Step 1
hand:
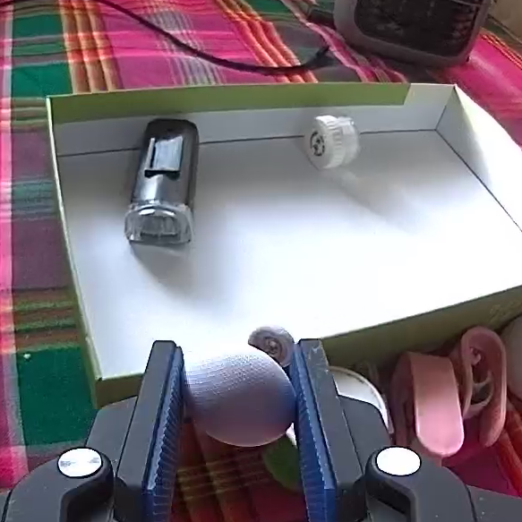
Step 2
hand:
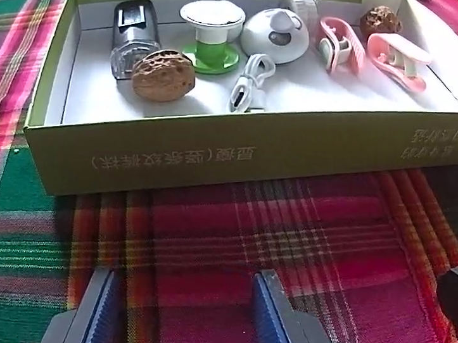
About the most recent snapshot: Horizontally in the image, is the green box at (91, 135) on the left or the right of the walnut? left
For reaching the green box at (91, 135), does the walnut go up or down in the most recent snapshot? down
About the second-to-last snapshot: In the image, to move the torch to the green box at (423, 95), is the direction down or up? up
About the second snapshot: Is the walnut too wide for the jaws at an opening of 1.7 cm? Yes.
